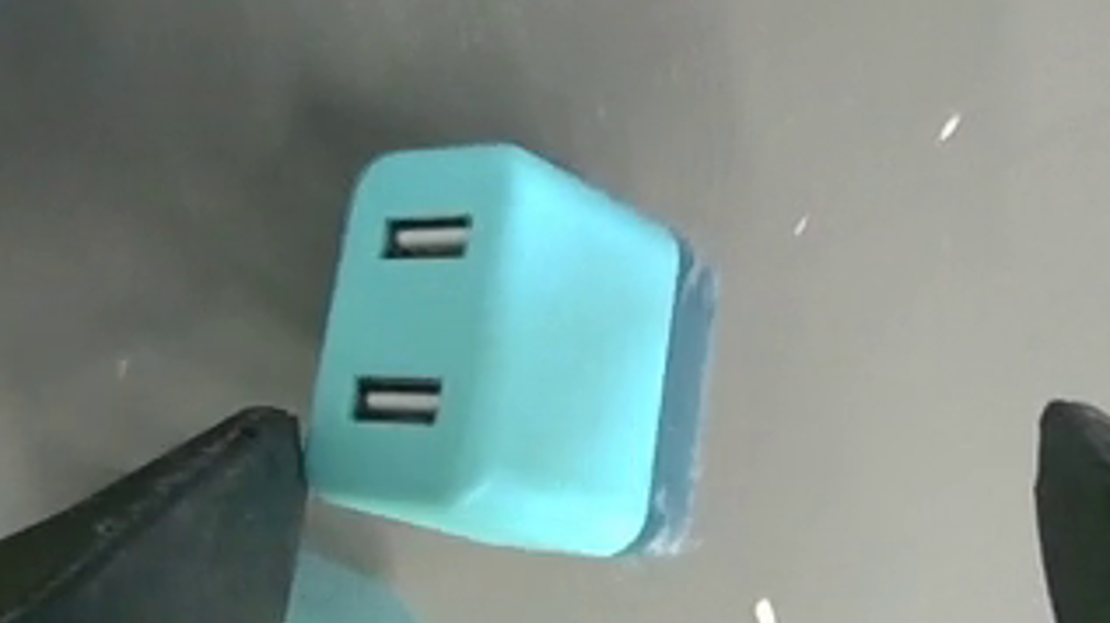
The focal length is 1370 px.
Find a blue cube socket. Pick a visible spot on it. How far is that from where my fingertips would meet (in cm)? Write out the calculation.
Where the fingertips would meet: at (664, 441), depth: about 14.9 cm
Blue cube socket: at (516, 323), depth: about 14.2 cm
Ahead = object depth - fingertip depth = 14.2 - 14.9 = -0.7 cm
Right of the fingertips: about -1.5 cm
Down from the fingertips: about -1.3 cm
Total distance = sqrt(ahead^2 + right^2 + down^2) = sqrt((-0.7)^2 + (-1.5)^2 + (-1.3)^2) = 2.1 cm
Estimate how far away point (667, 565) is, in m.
0.224
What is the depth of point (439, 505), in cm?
13.7
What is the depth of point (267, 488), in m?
0.138
